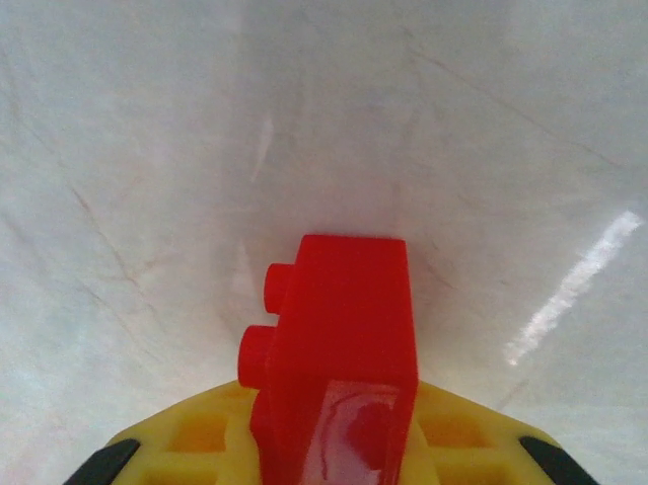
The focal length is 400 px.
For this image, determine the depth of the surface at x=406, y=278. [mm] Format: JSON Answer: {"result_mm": 65}
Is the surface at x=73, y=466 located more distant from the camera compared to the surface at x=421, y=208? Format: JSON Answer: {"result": true}
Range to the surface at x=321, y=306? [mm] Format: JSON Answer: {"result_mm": 60}
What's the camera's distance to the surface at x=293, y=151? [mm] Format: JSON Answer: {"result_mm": 67}
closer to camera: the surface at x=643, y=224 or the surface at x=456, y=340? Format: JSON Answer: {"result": "surface at x=643, y=224"}
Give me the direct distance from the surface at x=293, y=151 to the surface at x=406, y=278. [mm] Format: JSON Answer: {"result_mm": 28}
